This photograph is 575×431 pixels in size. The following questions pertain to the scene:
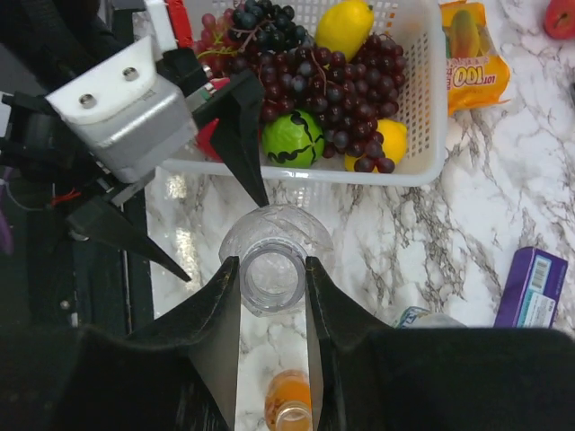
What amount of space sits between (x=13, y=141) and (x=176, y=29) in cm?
31.5

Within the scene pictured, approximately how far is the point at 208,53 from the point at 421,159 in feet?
0.97

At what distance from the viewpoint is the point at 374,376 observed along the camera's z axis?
3.6cm

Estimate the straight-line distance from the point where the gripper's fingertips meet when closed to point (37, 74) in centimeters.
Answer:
18.9

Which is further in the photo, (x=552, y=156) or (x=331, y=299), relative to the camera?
(x=552, y=156)

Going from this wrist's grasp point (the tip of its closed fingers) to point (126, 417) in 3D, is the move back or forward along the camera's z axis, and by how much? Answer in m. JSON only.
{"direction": "back", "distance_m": 0.103}

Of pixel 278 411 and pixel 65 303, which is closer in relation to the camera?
pixel 278 411

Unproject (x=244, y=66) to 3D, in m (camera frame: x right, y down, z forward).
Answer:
(-0.058, -0.195, 0.454)

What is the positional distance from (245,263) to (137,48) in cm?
10.3

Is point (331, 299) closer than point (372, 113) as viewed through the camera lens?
Yes

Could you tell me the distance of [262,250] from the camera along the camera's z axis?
0.481ft

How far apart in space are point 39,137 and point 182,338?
0.40m

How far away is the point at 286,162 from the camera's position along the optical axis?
0.44 m

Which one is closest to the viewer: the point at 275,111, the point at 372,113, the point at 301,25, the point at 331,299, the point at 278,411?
the point at 331,299

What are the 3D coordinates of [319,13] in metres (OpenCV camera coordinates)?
(0.040, -0.279, 0.479)

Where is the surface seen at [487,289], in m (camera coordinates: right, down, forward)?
(0.273, 0.100, 0.484)

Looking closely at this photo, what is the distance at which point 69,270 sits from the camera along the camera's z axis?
473 mm

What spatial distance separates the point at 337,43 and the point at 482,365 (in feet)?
1.58

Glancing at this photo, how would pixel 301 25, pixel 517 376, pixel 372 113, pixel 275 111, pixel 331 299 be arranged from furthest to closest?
pixel 301 25
pixel 372 113
pixel 275 111
pixel 331 299
pixel 517 376

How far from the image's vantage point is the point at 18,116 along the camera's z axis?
354mm

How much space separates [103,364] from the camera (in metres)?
0.04

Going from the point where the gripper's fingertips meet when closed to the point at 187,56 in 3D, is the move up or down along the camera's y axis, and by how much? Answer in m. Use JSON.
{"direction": "up", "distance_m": 0.087}

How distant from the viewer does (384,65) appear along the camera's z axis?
0.46m

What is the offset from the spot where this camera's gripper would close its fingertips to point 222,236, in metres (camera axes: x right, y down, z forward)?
(-0.087, 0.007, 0.340)

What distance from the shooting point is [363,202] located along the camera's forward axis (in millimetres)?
503

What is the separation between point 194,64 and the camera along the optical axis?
149 millimetres

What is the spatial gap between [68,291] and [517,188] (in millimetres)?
649
